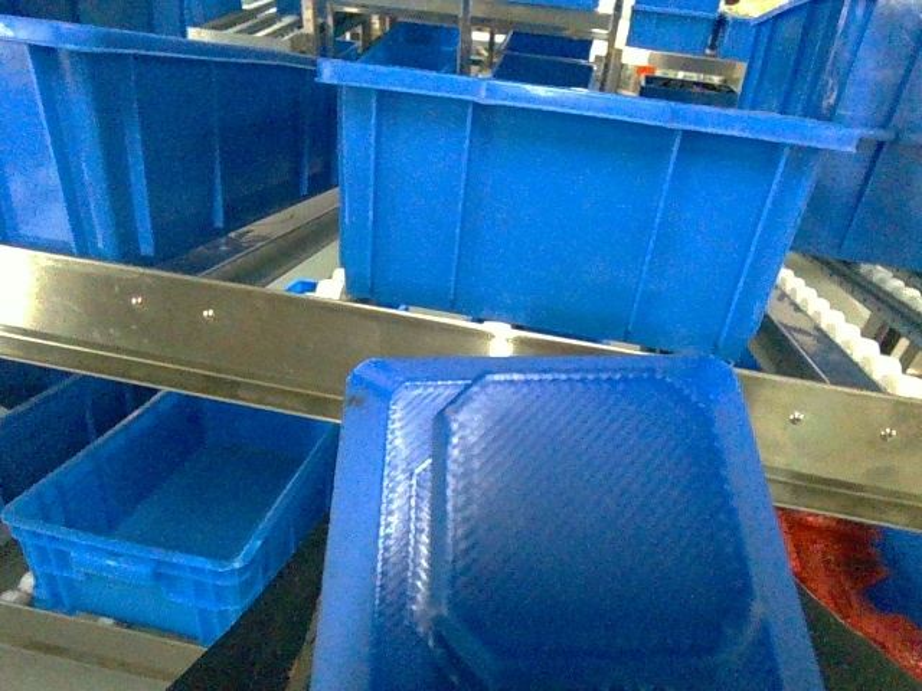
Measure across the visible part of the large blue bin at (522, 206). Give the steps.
Real span ≈ 30.8 cm
Edges: (340, 183), (790, 241)
Span in pixels = √((790 − 340)² + (241 − 183)²) = 454 px
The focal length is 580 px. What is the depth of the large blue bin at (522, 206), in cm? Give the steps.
Depth = focal length × real span ÷ span in pixels = 580 × 30.8 ÷ 454 = 39.3 cm
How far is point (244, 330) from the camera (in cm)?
40.8
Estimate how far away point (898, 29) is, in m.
0.68
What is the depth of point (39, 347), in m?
0.45
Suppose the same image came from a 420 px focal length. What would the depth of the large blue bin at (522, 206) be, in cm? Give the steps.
Depth = focal length × real span ÷ span in pixels = 420 × 30.8 ÷ 454 = 28.5 cm
